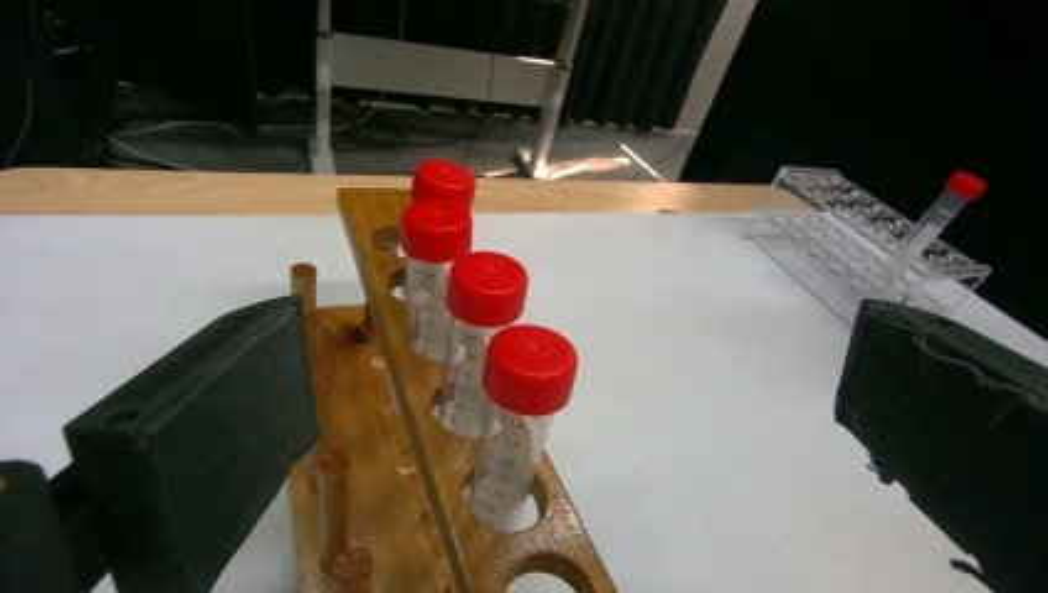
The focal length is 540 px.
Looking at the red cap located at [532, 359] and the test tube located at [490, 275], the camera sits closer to the red cap.
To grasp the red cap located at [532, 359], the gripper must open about 2 cm.
